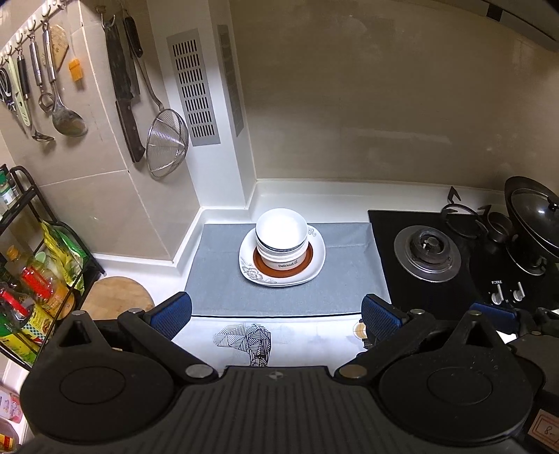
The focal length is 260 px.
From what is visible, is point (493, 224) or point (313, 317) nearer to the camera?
point (313, 317)

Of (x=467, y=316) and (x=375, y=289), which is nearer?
(x=467, y=316)

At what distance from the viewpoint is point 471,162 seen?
700 mm

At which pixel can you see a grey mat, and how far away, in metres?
(217, 279), 0.643 metres

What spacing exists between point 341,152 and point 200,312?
1.982ft

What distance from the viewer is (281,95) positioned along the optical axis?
666 mm

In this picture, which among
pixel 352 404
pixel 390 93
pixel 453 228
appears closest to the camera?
pixel 352 404

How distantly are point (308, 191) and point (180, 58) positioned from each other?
1.859ft

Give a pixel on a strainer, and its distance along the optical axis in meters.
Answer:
(168, 143), 0.506 meters

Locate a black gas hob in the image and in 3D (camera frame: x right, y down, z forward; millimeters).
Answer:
(426,250), at (389, 45, 605)

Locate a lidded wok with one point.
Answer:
(535, 224)

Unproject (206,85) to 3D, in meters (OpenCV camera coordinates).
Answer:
(-0.163, -0.342, 0.528)

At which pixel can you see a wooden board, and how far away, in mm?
(117, 297), 610 mm

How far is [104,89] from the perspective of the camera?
33.7 centimetres

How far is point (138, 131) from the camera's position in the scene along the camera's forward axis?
44.3 centimetres

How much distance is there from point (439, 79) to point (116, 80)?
795mm

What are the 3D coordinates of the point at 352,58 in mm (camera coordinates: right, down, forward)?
(201, -462, 565)

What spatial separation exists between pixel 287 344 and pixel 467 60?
902 millimetres

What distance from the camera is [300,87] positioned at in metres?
0.644

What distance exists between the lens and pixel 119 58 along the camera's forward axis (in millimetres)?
334

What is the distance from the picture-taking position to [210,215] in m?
0.791

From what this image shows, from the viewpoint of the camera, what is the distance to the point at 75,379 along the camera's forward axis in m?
0.046

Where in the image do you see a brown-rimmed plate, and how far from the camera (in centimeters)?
(309, 256), 64.3 centimeters
